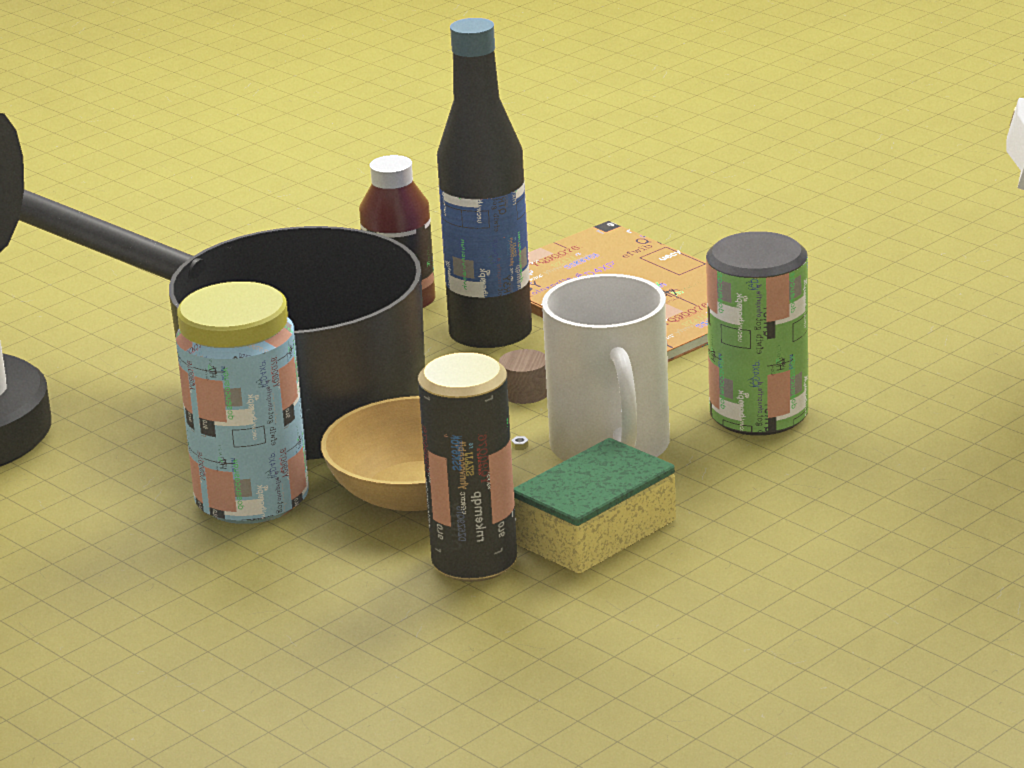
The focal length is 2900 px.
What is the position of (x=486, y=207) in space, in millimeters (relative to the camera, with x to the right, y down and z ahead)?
(-18, -122, 2007)

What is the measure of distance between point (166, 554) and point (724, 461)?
0.367 m

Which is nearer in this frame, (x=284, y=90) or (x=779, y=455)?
(x=779, y=455)

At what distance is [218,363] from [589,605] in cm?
27.5

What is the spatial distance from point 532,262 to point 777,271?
1.092 feet

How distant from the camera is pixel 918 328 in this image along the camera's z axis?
2050 mm

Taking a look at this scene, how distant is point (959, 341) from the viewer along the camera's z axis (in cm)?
202.8

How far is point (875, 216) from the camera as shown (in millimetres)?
2224

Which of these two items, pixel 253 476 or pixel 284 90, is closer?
pixel 253 476

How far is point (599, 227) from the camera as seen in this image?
2.210 meters

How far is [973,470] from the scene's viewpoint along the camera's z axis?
1.865m

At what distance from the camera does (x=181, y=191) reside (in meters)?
2.337

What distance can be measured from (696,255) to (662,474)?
1.341ft

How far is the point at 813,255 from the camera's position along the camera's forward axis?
2.167 m

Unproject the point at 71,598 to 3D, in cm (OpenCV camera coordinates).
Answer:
(-27.0, 13.2, 178.1)

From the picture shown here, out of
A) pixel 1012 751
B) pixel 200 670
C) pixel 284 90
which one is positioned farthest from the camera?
pixel 284 90

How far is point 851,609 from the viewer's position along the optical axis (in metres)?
1.723
